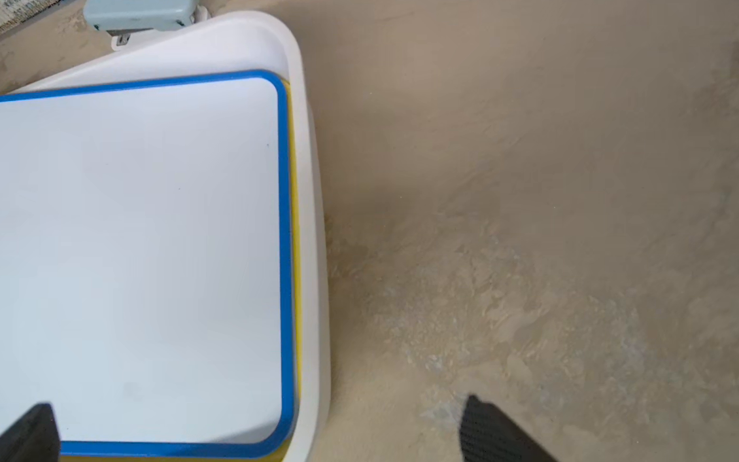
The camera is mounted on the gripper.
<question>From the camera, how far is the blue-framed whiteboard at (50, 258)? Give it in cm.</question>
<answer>21.2 cm</answer>
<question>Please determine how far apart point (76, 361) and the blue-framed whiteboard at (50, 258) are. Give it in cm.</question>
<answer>5.7 cm</answer>
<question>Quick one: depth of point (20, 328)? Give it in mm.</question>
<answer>199 mm</answer>
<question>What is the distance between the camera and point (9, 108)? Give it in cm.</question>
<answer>24.3 cm</answer>
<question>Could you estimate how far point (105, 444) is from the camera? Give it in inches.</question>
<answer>7.4 in</answer>
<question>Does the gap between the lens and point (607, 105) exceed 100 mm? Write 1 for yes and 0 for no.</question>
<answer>1</answer>
